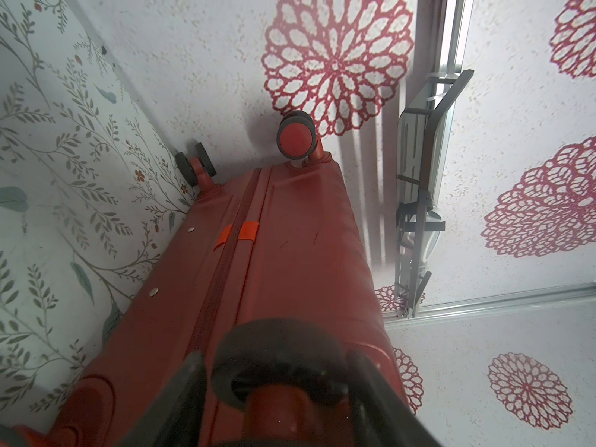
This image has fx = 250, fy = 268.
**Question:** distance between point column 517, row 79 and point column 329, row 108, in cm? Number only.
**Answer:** 26.3

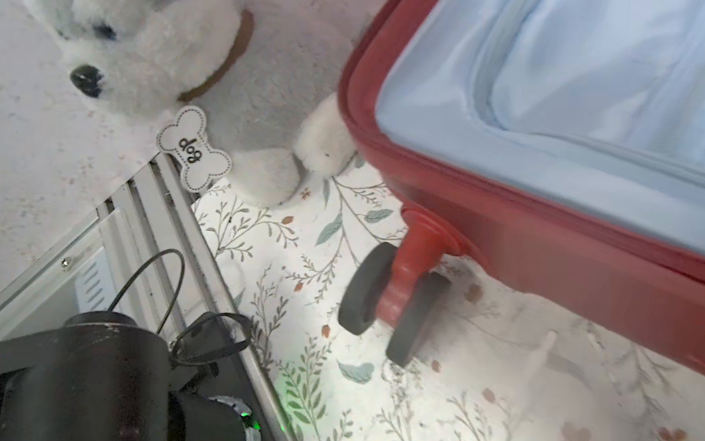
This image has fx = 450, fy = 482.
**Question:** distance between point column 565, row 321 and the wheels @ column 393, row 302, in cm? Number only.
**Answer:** 10.3

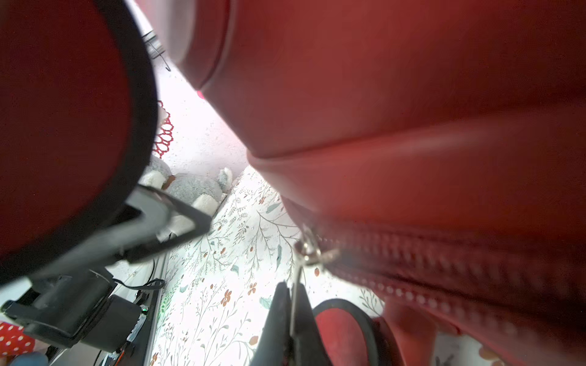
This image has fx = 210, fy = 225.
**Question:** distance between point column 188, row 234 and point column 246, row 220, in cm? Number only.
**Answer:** 20.4

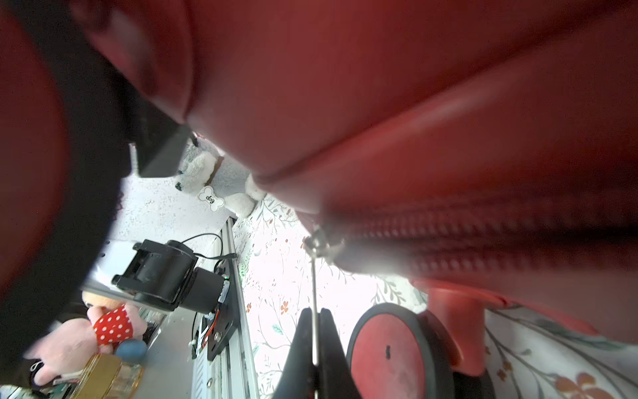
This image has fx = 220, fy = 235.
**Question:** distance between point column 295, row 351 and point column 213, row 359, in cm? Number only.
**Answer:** 34.1

